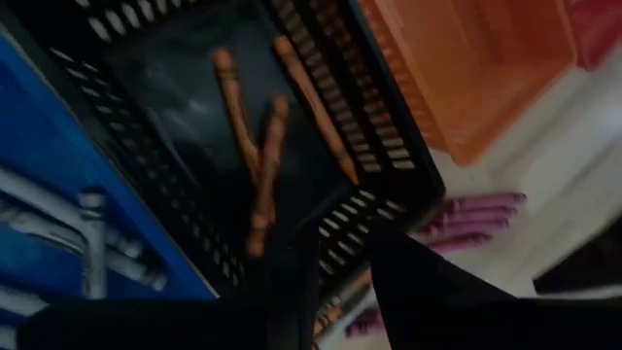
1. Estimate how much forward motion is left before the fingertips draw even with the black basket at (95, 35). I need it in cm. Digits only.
4.3
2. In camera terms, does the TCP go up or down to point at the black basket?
up
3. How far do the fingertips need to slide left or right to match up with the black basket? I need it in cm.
left: 10.0
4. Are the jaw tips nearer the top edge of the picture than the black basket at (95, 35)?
no
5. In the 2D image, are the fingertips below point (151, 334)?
no
